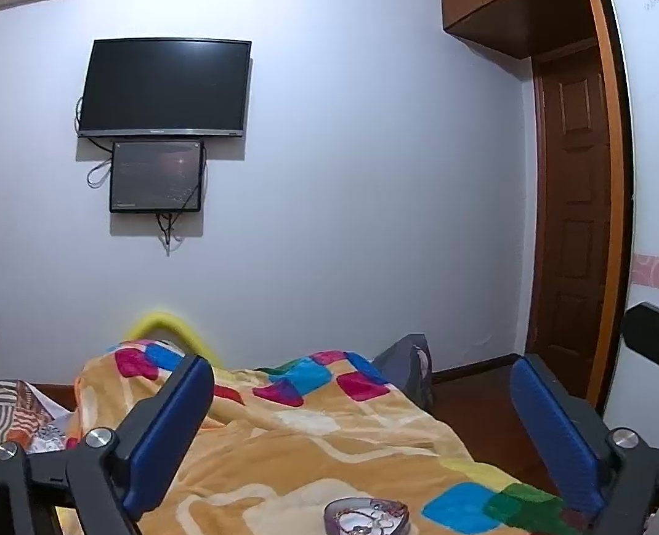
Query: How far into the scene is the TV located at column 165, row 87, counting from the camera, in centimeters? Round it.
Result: 133 centimeters
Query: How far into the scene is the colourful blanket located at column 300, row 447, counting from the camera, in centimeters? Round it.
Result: 54 centimeters
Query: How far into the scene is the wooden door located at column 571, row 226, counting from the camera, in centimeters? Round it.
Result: 181 centimeters
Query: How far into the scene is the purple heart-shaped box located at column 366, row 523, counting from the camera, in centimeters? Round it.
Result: 38 centimeters
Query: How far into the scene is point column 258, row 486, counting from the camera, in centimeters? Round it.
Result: 46 centimeters
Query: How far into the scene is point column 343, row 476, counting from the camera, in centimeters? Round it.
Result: 49 centimeters
